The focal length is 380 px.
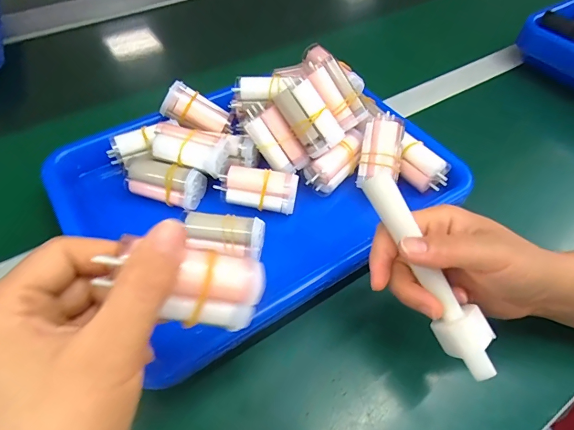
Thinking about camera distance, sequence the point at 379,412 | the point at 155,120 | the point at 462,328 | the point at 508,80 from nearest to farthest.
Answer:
the point at 462,328
the point at 379,412
the point at 155,120
the point at 508,80

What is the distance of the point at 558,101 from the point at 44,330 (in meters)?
0.59

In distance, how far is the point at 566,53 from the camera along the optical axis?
1.543ft

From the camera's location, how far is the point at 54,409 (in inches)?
4.89

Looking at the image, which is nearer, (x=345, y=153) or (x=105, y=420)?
(x=105, y=420)

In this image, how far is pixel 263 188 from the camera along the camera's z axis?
12.91 inches

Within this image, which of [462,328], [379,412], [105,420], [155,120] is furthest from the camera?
[155,120]

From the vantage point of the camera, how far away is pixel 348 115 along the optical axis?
1.130 feet

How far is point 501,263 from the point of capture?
214 mm

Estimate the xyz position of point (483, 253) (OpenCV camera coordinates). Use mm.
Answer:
(111, 22, 214)

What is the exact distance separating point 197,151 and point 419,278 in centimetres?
20.7

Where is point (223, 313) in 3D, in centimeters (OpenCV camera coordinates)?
(-2.9, 4.6, 17.6)

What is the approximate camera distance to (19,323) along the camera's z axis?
139 mm

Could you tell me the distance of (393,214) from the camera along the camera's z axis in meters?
0.24

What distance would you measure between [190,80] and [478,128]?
0.47 meters

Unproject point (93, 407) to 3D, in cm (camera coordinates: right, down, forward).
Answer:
(-6.4, 6.4, 12.6)

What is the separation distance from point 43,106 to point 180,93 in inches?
13.11

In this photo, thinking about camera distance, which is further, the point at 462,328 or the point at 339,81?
the point at 339,81

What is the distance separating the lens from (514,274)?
0.713 feet

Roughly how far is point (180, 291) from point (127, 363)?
3.7 cm

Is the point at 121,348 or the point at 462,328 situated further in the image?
the point at 462,328

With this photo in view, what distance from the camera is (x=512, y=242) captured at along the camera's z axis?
0.23 m

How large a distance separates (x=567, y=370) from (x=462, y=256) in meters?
0.14
